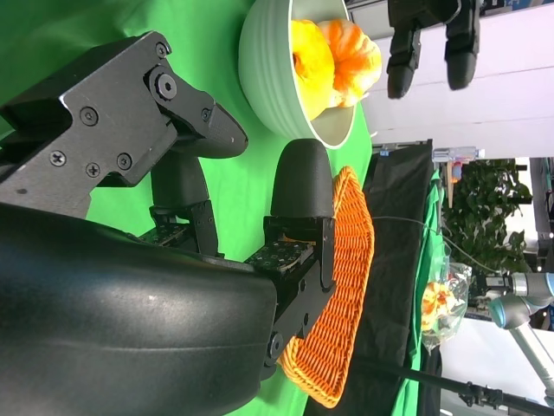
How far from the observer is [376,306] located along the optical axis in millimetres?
985

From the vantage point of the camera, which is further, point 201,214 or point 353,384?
point 353,384

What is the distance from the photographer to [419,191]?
1160mm

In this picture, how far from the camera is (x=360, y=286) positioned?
0.54 metres

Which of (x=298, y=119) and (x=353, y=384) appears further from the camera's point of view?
(x=353, y=384)

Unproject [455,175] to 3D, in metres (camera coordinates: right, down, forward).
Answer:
(1.731, -0.315, 3.315)

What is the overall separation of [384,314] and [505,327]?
0.84 meters

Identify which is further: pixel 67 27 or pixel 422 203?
pixel 422 203

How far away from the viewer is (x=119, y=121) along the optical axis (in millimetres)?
76

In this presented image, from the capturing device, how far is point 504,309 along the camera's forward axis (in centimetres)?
142.5

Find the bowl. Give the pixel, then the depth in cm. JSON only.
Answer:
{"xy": [277, 78], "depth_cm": 31.5}

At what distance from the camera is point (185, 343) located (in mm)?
60

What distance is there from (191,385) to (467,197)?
16.653ft

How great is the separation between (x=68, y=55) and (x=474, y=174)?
17.020 feet

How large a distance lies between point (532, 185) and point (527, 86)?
300.1 centimetres

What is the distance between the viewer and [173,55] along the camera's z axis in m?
0.29

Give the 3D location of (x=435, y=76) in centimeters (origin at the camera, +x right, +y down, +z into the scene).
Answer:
(109.2, -92.2, 235.7)

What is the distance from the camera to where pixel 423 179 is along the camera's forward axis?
3.887 feet
